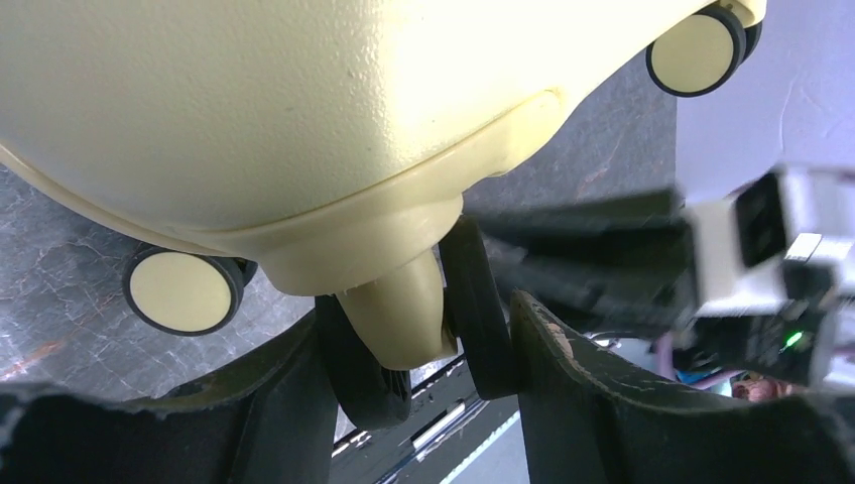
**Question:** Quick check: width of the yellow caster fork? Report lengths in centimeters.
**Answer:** 2.3 cm

